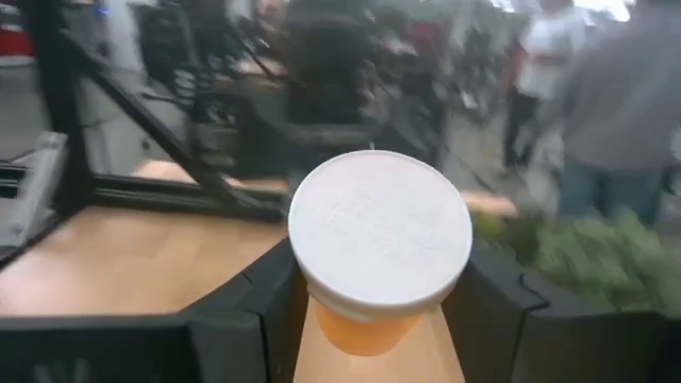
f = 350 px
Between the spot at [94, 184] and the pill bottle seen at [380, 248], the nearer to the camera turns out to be the pill bottle seen at [380, 248].
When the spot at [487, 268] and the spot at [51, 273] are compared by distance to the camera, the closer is the spot at [487, 268].
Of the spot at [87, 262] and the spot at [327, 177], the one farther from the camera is the spot at [87, 262].
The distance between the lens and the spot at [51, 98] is 43cm.
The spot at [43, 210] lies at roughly 43cm from the camera.
